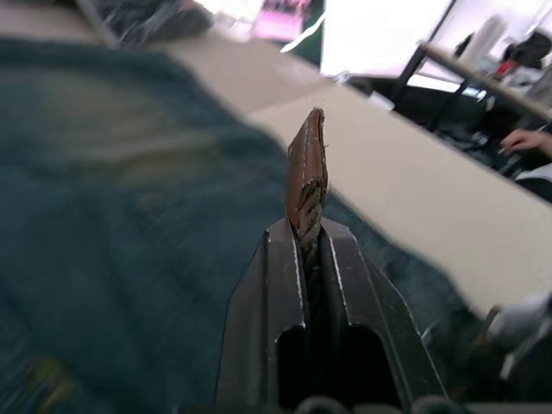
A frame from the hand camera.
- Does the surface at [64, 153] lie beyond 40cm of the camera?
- No.
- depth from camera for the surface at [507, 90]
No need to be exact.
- About 103cm.
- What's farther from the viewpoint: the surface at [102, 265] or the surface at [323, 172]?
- The surface at [102, 265].
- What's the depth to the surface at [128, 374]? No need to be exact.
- About 14cm.
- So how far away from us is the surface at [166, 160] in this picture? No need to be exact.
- About 26cm.
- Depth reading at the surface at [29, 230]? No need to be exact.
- About 17cm.
